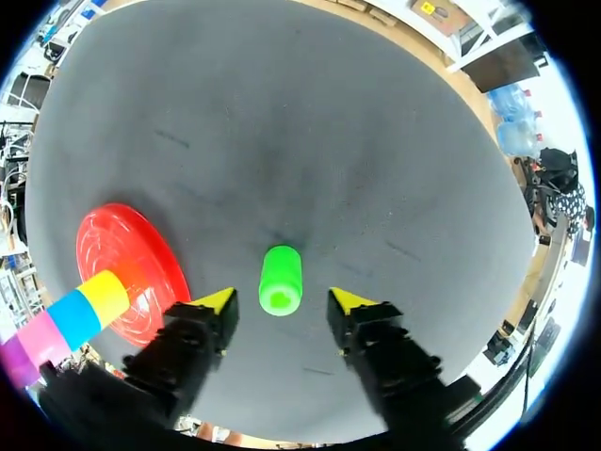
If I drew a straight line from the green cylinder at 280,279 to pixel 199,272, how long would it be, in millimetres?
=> 88 millimetres
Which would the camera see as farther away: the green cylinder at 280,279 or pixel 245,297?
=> pixel 245,297
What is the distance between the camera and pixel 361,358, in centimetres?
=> 5.9 centimetres
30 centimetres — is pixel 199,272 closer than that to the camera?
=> yes
